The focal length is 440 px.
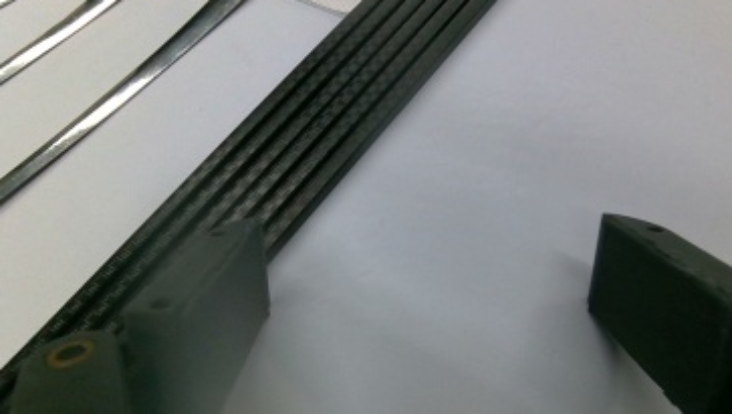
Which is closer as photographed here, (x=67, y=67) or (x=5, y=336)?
(x=5, y=336)

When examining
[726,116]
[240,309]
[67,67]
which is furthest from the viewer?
[67,67]

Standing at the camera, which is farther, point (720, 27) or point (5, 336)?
point (720, 27)

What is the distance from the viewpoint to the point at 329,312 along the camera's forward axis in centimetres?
10.6

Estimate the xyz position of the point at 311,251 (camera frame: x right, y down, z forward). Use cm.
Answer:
(-1.4, 1.2, 11.4)

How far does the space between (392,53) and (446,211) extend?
0.057 metres

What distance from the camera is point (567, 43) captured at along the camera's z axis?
0.482ft

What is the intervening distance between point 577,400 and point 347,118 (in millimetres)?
94

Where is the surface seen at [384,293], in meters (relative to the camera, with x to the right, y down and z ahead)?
(0.005, 0.021, 0.107)

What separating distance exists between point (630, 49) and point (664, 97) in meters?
0.022

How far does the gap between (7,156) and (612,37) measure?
0.196 m

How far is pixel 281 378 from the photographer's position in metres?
0.099

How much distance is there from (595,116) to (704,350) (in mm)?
89

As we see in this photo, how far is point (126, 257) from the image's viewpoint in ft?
0.375

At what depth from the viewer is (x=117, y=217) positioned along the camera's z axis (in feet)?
0.399

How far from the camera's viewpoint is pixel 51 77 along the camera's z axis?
14.9cm

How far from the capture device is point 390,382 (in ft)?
0.318

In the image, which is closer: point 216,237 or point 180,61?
point 216,237

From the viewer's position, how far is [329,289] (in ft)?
0.356

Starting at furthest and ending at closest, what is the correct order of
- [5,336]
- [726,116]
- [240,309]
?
[726,116] → [5,336] → [240,309]

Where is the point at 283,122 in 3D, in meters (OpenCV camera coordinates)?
(-0.024, -0.025, 0.130)

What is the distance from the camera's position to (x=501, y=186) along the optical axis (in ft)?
0.395
